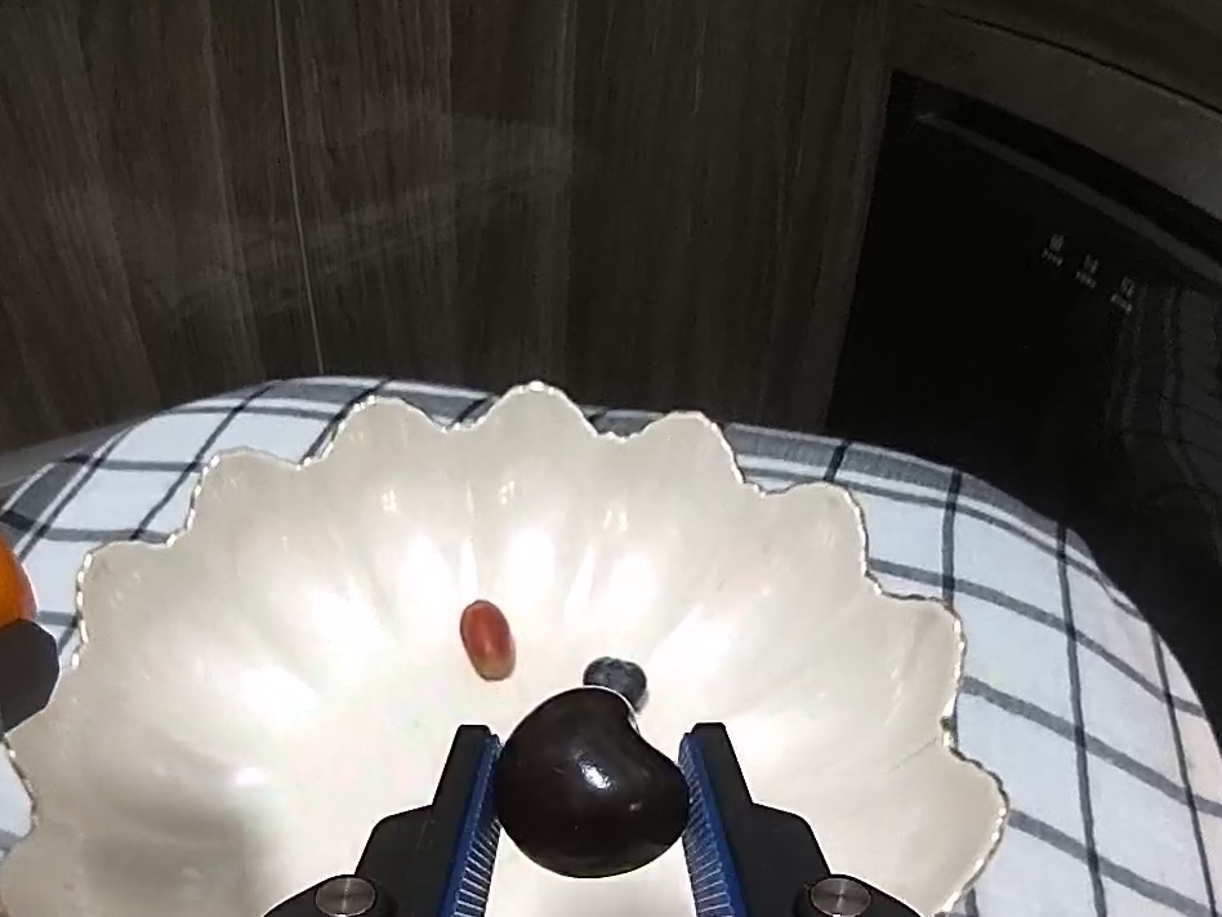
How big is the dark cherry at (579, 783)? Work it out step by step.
True span ≈ 2.8 cm
Edge pixels: (527, 714), (640, 865)
Span in pixels = √((640 - 527)² + (865 - 714)²) = 189 px
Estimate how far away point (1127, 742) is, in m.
0.258
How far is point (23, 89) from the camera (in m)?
0.316
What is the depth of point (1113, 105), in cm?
30.5
